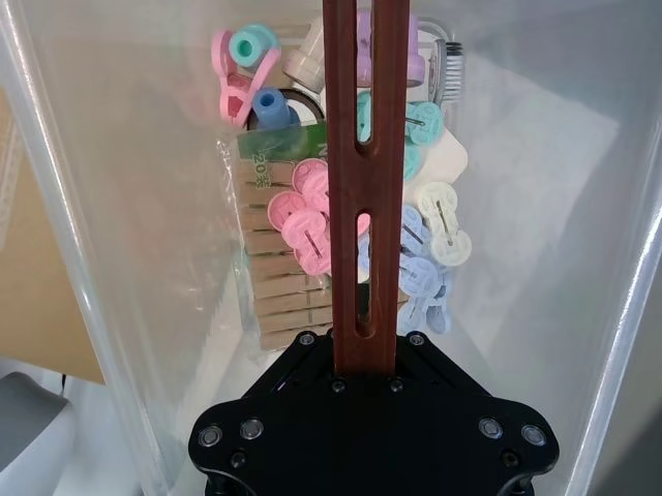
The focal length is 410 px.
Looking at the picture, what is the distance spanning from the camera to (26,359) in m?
0.46

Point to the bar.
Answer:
(362, 155)

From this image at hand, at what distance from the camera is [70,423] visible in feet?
1.70

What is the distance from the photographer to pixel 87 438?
0.63 meters

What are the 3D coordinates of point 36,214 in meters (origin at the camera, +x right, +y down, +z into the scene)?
(-0.300, -0.036, 0.413)

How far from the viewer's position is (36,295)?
1.436 feet

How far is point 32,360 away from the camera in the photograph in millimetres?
460

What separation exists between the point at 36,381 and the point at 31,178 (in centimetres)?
28.9

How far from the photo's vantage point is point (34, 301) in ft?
1.44

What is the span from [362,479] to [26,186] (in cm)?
45.5

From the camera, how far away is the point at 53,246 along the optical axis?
42.4 centimetres

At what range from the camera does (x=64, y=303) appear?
0.44 meters

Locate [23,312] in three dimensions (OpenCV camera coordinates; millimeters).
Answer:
(-336, 70, 443)
